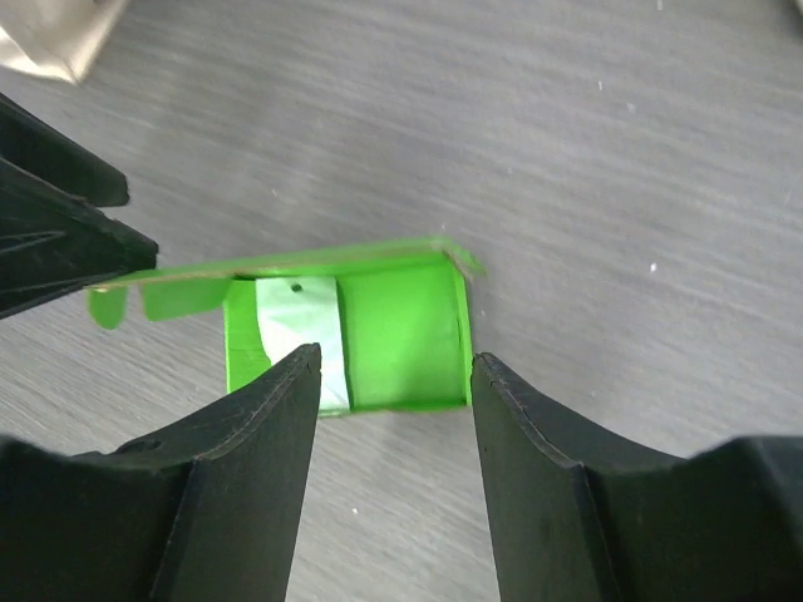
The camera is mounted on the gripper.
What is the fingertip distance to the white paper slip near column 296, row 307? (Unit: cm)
13
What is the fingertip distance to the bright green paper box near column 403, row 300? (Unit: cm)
12
